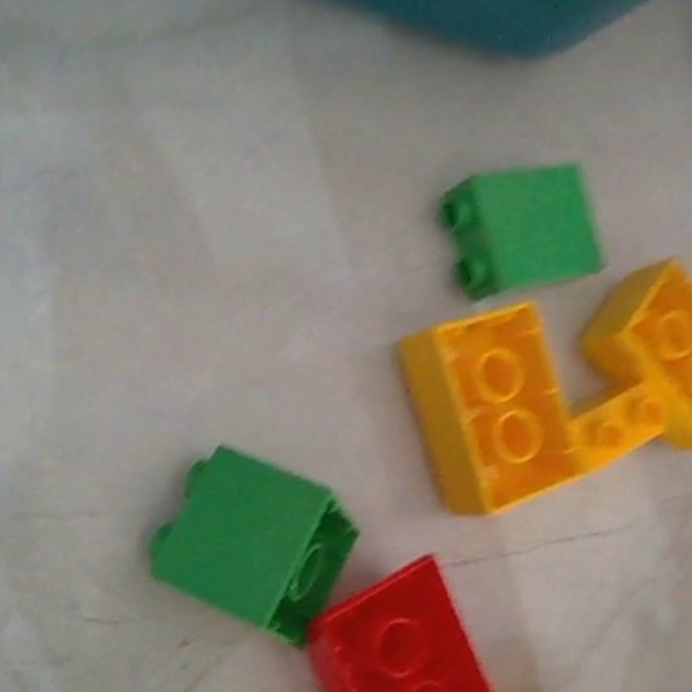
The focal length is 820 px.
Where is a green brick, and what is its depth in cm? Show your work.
Position in the image: (254, 538)
Opposite edges: (221, 610), (288, 470)
Size in pixels = sqrt((288 - 221)**2 + (610 - 470)**2) = 155 px
Real size ~ 3.1 cm
Depth = focal length * real size / size in pixels = 820 * 3.1 / 155 = 16.4 cm
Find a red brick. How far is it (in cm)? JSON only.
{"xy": [406, 676], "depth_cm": 18.6}
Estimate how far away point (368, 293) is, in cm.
21.5
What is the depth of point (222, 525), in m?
0.171
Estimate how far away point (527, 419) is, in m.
0.208
